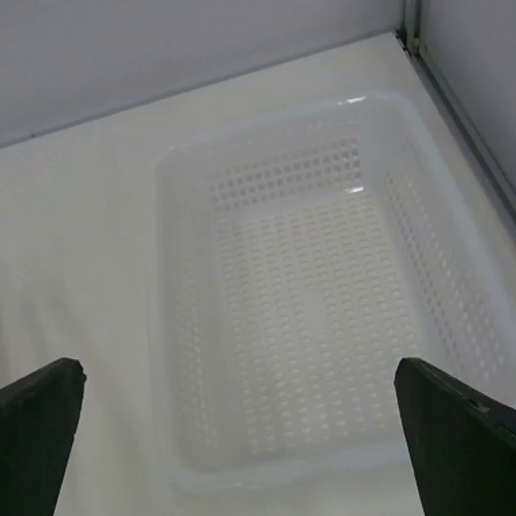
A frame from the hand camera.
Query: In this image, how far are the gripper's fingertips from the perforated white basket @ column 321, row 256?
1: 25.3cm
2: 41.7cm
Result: 2
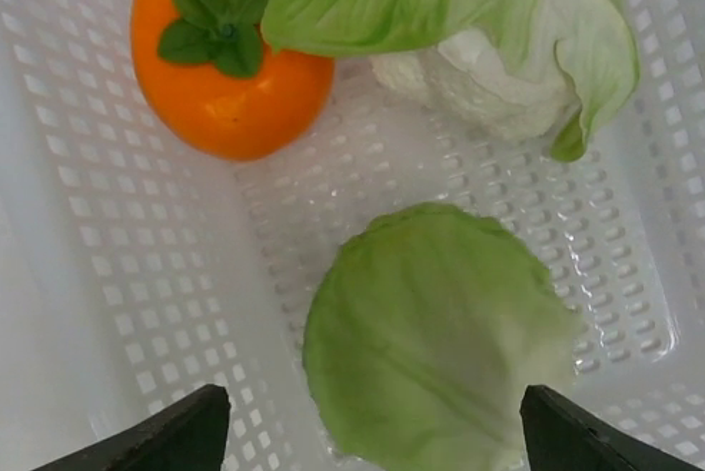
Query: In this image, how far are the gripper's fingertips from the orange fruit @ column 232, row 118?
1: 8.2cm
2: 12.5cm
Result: 2
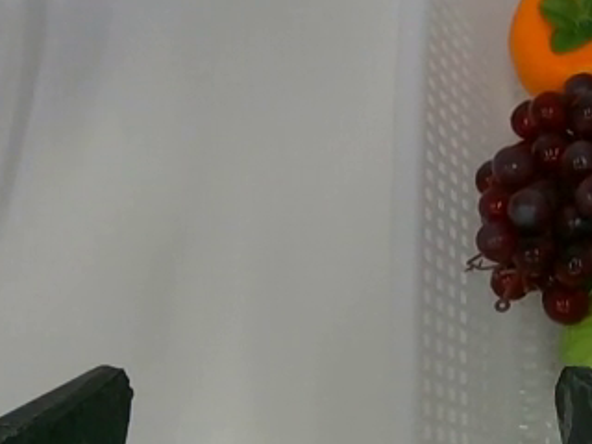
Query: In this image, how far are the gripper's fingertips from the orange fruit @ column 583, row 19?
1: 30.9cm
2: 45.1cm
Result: 1
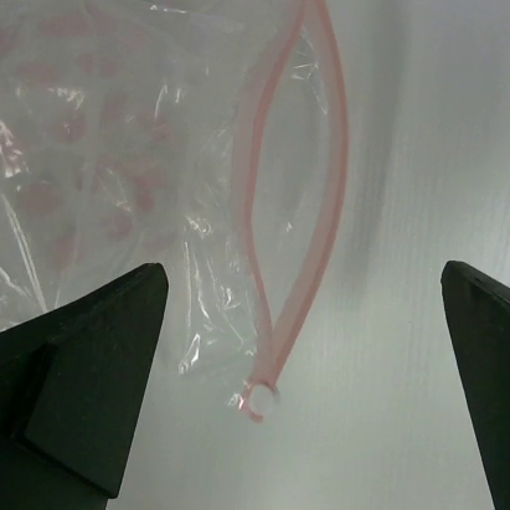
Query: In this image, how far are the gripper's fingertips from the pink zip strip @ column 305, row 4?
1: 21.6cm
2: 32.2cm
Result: 1
